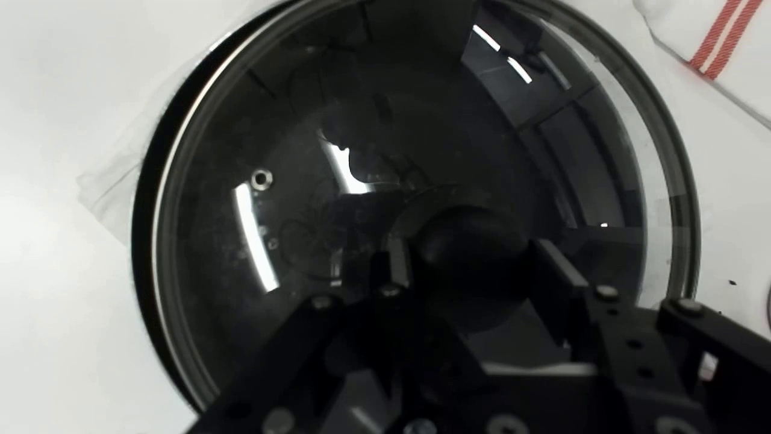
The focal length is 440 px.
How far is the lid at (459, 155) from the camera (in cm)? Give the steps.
Physical size ≈ 25.0 cm
Endpoints: (133, 229), (665, 110)
Apparent size = √((665 - 133)² + (229 - 110)²) = 545 px
Depth = focal length × physical size / apparent size = 440 × 25.0 / 545 = 20.2 cm
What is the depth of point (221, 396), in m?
0.09
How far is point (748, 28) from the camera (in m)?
0.34
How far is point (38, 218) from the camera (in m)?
0.30
